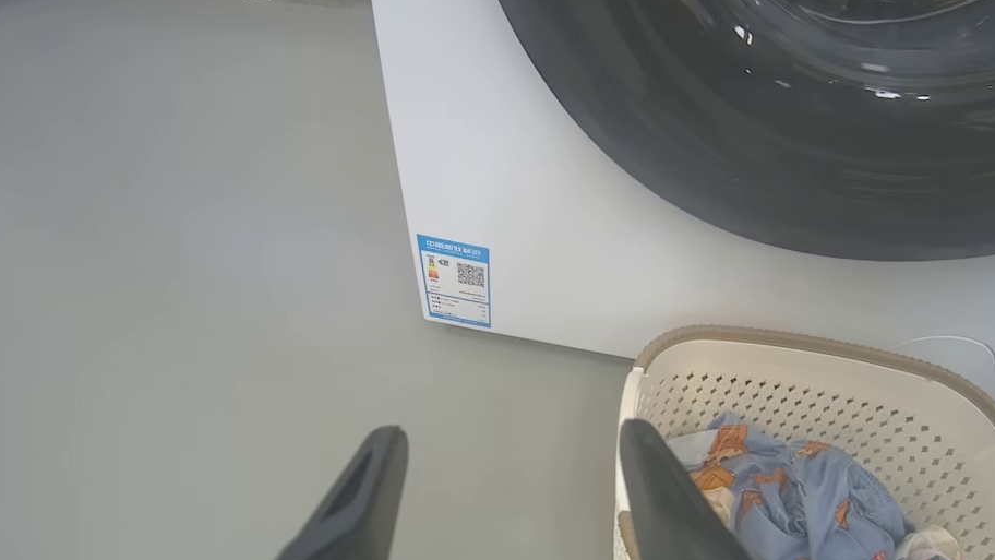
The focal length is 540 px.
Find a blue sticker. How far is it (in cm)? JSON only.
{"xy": [454, 260], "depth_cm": 47.2}
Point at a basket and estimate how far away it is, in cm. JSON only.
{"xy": [865, 400], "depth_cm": 42.8}
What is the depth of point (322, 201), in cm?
67.6
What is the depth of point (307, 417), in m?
0.495
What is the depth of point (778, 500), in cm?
37.9
